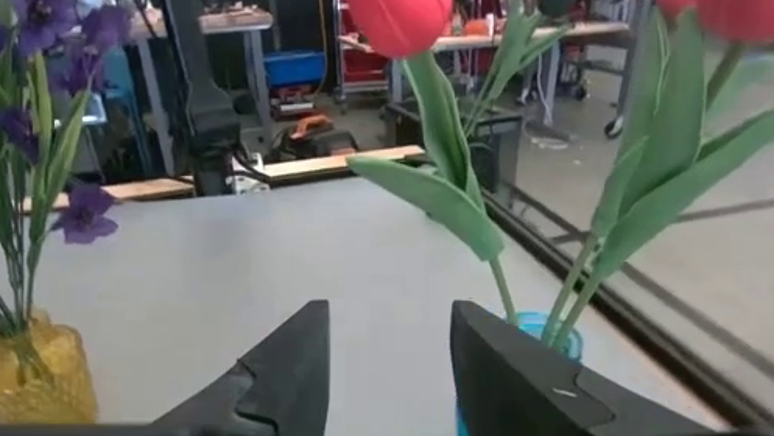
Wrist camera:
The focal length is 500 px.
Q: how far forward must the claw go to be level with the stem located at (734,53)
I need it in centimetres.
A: Around 6.4 cm to go.
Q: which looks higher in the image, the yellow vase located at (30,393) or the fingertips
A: The fingertips are higher in the image.
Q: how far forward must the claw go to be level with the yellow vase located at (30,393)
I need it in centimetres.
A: Around 19.0 cm to go.
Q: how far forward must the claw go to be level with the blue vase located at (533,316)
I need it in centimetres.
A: Around 16.0 cm to go.
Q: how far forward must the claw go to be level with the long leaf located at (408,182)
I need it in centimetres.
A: Around 8.2 cm to go.
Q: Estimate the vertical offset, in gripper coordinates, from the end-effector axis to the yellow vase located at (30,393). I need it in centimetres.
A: You'd move 17.0 cm down.
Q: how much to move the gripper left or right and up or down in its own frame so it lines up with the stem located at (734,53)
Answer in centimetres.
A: The alignment correction needed for the stem located at (734,53) in the gripper's frame is 10.6 cm to the right and 5.4 cm up.
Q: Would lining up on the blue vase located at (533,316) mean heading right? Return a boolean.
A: True
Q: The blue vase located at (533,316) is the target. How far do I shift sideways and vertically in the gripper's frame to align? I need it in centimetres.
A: Move 9.7 cm to the right and 9.2 cm down.
